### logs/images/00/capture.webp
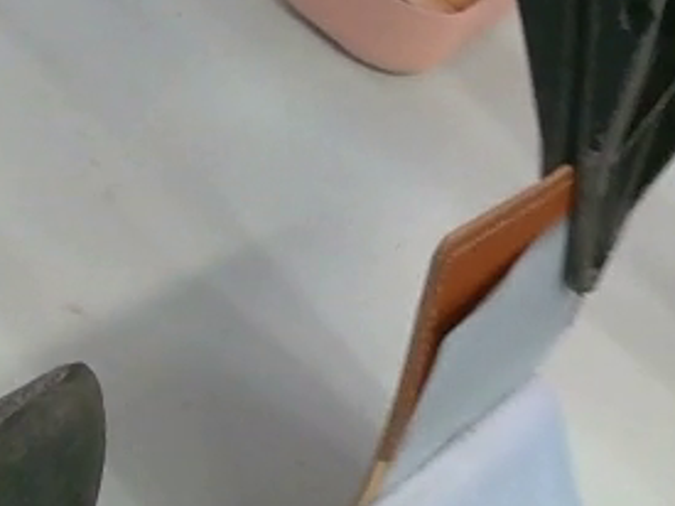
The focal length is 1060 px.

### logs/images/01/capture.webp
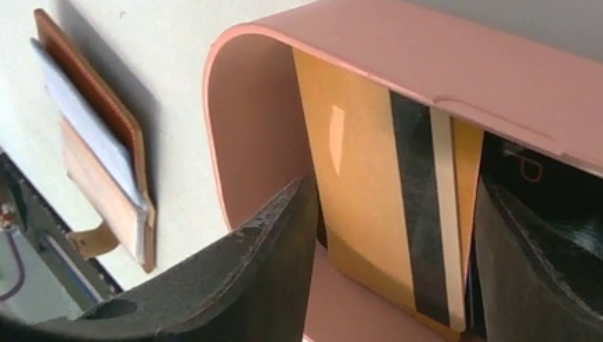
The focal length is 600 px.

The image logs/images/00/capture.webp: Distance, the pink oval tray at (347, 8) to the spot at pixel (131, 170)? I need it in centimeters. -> 16.1 cm.
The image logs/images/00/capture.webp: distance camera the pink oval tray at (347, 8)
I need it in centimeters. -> 51.0 cm.
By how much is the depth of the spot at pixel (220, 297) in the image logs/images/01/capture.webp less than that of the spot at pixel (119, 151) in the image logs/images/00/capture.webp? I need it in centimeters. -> 32.3 cm.
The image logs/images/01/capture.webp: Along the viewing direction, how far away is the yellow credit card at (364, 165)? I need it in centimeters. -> 16.5 cm.
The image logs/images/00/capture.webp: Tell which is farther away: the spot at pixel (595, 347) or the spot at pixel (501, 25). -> The spot at pixel (501, 25).
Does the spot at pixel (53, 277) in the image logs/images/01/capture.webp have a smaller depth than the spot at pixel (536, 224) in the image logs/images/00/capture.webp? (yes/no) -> No.
